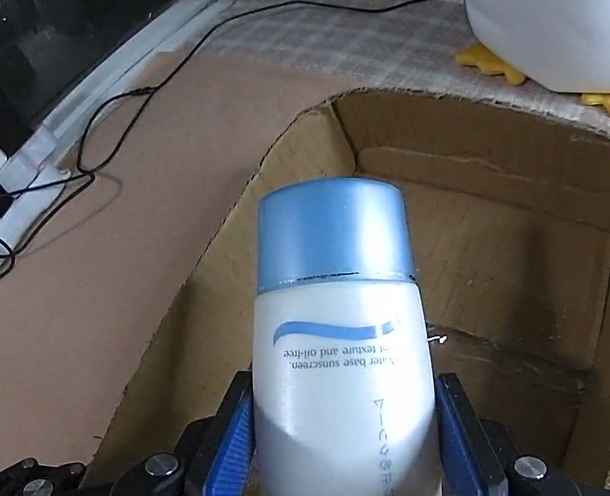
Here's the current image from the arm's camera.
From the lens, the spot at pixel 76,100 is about 0.441 m away.
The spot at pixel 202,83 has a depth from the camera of 0.391 m.
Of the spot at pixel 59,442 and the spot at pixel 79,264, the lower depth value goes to the spot at pixel 59,442.
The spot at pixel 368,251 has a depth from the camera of 0.112 m.
